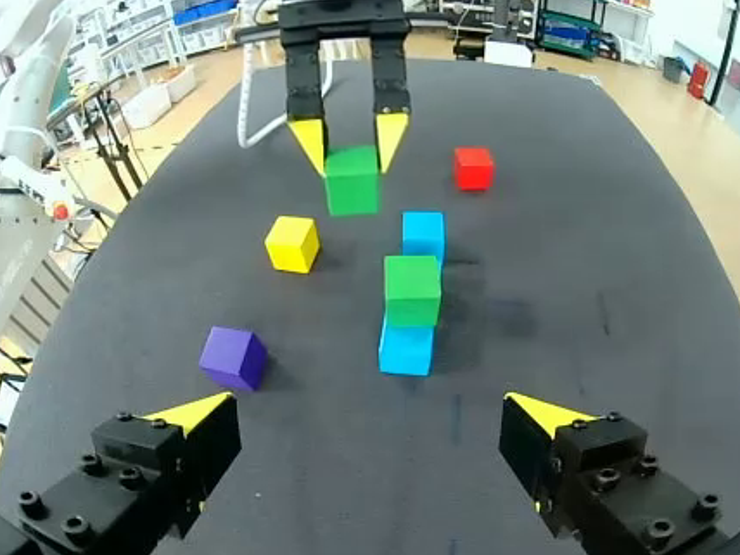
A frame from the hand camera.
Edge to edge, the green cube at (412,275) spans 28 millimeters.
